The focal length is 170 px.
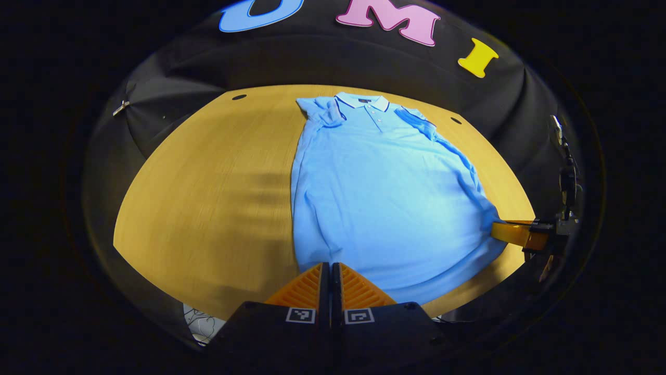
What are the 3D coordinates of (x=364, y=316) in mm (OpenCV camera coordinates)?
(13, 66, 57)

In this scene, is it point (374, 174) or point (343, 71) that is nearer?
point (374, 174)

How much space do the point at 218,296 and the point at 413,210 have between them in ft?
0.88

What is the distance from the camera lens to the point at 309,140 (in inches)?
10.63

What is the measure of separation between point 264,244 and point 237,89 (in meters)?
0.73

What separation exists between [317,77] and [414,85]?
388 mm

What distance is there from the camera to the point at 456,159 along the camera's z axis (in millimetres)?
301

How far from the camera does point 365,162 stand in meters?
0.26

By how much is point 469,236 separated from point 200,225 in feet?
1.23

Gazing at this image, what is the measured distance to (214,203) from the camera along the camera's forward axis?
18.0cm

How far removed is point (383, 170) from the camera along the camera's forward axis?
24.9cm

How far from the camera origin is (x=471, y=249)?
17.2cm

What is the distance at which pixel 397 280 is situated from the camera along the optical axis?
0.477 ft

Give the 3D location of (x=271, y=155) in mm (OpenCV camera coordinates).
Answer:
(-102, -64, 248)

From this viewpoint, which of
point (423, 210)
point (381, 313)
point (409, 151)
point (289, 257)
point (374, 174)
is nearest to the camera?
point (381, 313)

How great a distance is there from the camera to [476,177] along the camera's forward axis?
0.874 feet

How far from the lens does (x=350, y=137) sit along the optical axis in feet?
0.97

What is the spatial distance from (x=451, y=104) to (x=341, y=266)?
87.9cm

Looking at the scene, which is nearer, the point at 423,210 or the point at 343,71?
the point at 423,210

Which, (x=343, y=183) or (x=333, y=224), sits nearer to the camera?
(x=333, y=224)

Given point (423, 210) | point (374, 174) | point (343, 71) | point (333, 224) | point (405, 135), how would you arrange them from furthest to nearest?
point (343, 71) > point (405, 135) > point (374, 174) > point (423, 210) > point (333, 224)

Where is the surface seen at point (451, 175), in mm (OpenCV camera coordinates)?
(218, -34, 265)

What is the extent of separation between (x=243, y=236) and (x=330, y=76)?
637 mm
